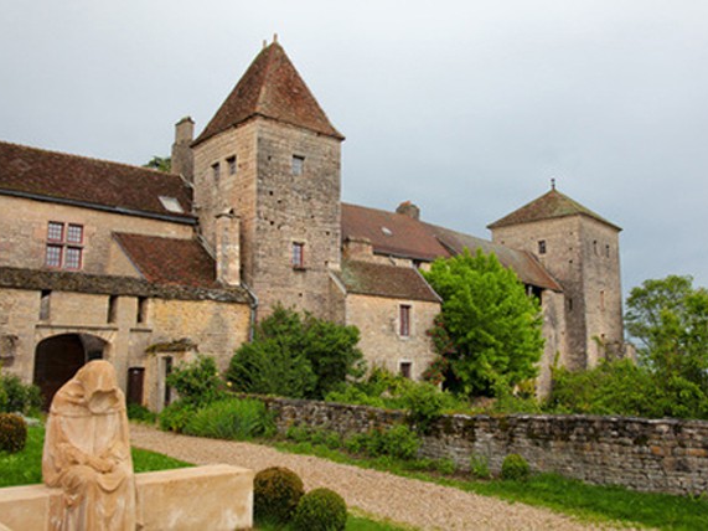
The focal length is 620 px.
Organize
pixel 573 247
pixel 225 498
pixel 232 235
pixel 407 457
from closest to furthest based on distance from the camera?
pixel 225 498 < pixel 407 457 < pixel 232 235 < pixel 573 247

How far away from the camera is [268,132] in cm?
2230

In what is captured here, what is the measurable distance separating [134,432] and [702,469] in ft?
41.4

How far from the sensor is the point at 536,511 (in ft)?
28.9

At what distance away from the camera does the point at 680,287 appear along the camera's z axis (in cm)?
4453

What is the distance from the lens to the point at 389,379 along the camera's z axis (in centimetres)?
2150

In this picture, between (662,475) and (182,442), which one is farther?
(182,442)

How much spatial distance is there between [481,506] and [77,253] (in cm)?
1643

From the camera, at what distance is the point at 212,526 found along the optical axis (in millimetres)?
6729

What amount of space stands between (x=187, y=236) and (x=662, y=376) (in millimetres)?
17212

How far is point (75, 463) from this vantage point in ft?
18.5

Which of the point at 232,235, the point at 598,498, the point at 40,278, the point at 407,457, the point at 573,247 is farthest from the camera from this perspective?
the point at 573,247

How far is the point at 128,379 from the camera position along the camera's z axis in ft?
59.0

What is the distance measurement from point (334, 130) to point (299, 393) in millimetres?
10549

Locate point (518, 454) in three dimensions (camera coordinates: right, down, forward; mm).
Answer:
(2851, 3268, 10713)

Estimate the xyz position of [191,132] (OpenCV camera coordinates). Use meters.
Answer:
(-7.21, -5.92, 27.80)

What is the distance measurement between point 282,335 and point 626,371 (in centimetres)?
1067

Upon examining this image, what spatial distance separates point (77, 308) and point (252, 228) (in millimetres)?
6510

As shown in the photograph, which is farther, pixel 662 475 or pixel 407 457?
pixel 407 457

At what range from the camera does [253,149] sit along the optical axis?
22.0 metres

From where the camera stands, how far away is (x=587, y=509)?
8.78m

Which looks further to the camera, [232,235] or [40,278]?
[232,235]

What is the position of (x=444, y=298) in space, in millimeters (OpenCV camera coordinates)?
(3709, 1344, 25434)
